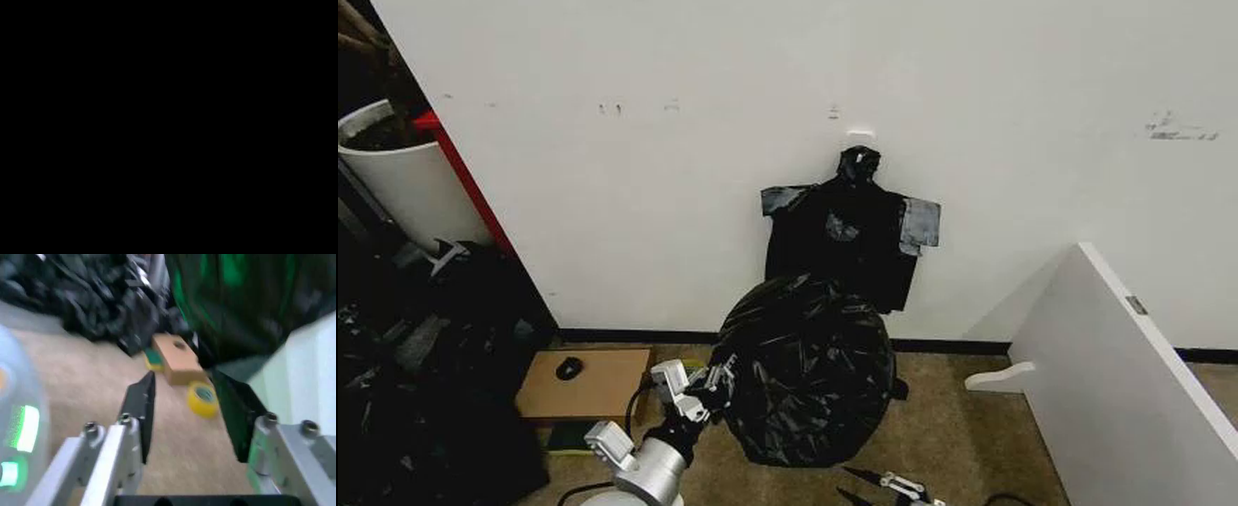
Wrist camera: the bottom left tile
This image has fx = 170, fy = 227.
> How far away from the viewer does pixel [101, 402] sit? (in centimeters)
55.8 cm.
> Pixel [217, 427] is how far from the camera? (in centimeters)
61.4 cm.
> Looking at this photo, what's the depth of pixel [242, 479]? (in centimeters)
48.4 cm.
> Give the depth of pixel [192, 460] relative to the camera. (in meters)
0.491 m.
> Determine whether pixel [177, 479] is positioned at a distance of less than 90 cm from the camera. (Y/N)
Y.
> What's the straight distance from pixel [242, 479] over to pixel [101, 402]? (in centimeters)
46.7 cm.
